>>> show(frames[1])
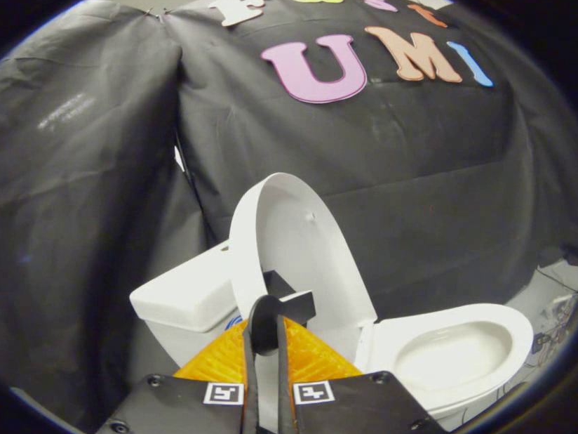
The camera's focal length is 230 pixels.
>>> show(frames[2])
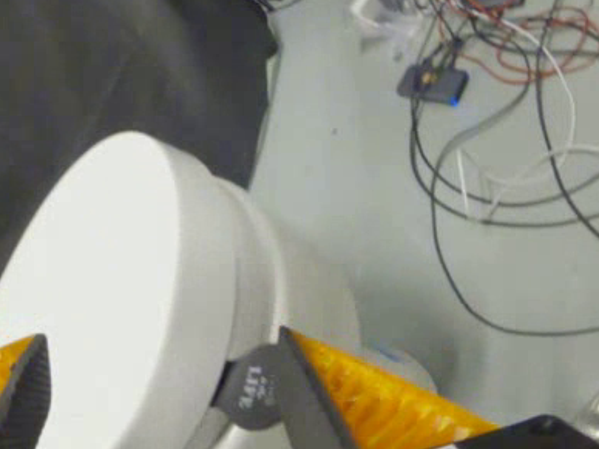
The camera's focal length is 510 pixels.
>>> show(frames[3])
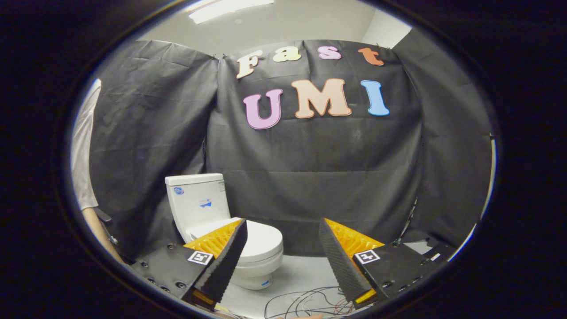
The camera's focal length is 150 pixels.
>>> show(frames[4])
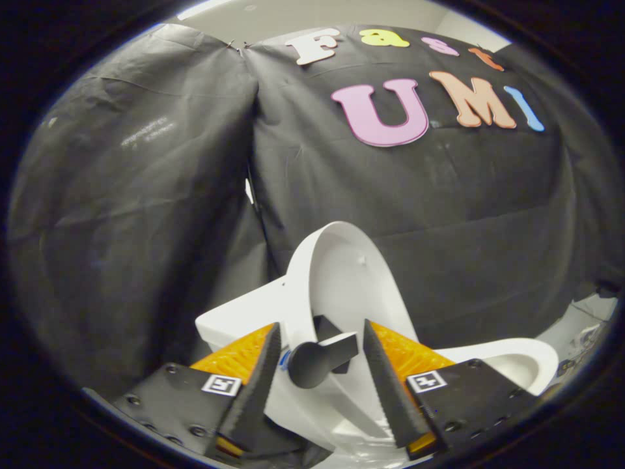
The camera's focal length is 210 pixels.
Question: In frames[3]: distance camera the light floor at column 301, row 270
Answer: Approx. 26.7 inches

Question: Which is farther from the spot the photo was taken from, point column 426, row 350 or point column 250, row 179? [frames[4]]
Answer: Point column 250, row 179

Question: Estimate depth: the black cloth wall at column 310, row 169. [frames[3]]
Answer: Approx. 33.3 inches

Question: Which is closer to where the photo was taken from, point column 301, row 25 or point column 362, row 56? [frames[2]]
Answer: Point column 362, row 56

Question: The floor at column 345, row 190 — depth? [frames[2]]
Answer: Approx. 29.3 inches

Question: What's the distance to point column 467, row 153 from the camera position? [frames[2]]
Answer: Approx. 24.1 inches

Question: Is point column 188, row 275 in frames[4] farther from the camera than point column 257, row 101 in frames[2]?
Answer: No

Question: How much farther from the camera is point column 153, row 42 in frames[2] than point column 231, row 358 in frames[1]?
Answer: 32.1 inches

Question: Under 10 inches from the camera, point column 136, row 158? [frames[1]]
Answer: No

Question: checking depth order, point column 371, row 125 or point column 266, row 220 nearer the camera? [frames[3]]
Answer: Point column 371, row 125

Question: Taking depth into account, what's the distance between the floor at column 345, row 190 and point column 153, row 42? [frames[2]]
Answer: Approx. 20.3 inches

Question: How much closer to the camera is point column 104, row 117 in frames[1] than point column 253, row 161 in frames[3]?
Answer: 23.7 inches

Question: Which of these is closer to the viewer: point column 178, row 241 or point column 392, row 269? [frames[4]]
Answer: Point column 178, row 241

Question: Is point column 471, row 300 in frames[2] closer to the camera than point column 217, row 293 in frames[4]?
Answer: No

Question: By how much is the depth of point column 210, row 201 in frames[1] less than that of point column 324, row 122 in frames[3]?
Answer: 6.8 inches

